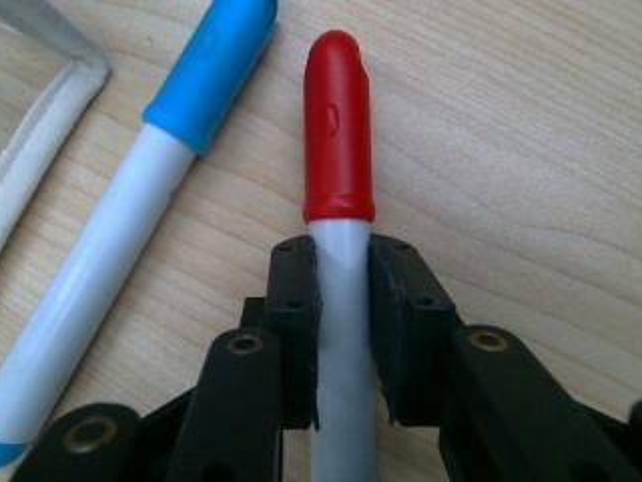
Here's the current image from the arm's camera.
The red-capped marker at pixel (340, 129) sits 8.6 cm from the camera.
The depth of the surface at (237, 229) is 11.4 cm.
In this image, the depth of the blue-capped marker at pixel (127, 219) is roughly 10.2 cm.
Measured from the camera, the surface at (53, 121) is 11.1 cm away.
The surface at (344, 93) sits 8.7 cm from the camera.
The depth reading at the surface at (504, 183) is 11.6 cm.
